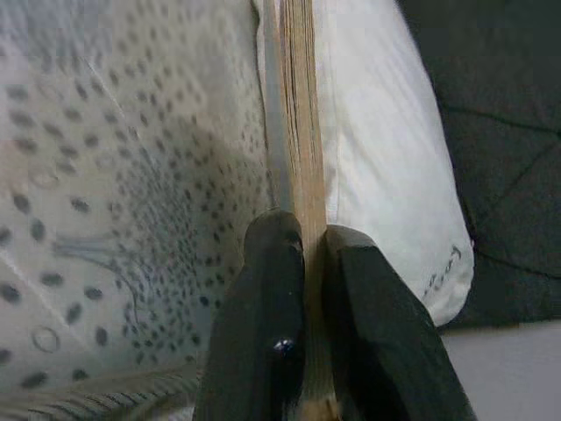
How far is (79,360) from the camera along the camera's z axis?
137 mm

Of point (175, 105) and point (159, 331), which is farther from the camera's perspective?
point (175, 105)

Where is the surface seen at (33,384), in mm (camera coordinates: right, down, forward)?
(-86, 60, 122)

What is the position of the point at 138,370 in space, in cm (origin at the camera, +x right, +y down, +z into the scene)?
(-6.5, 7.3, 16.0)

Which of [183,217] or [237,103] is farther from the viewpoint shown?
[237,103]

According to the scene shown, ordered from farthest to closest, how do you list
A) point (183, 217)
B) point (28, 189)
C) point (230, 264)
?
1. point (230, 264)
2. point (183, 217)
3. point (28, 189)

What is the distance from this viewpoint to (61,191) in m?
0.15

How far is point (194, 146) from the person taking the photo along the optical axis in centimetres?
24.0

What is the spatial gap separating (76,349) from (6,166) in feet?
0.24

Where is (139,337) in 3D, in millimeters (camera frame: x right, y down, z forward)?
(-66, 59, 164)

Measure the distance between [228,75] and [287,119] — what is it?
23.3cm

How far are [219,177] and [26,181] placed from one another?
0.436 ft

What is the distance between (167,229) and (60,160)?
0.06 m

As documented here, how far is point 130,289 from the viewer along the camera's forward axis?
0.543ft

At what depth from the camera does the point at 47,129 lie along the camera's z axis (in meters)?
0.15

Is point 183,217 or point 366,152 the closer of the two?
point 183,217

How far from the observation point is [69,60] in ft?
0.56

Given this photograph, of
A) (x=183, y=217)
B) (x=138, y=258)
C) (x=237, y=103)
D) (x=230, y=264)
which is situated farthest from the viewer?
(x=237, y=103)

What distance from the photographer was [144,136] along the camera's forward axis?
0.20m

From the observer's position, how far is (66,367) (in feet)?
0.43

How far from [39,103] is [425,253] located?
0.31 meters

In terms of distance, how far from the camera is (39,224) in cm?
13.8

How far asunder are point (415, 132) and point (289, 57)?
0.26 meters
